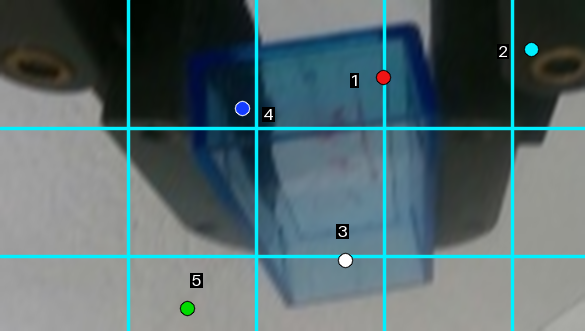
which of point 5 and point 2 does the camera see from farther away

As for point 5 and point 2, the farther away is point 5.

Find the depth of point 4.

The distance between the lens and point 4 is 7.7 cm.

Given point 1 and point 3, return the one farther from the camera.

Comparing how far point 1 and point 3 are from the camera, the farther is point 3.

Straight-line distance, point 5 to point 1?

A string stretched from point 5 to point 1 would measure 16.4 cm.

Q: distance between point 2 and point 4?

Point 4 lies at a distance from point 2 of about 2.9 cm.

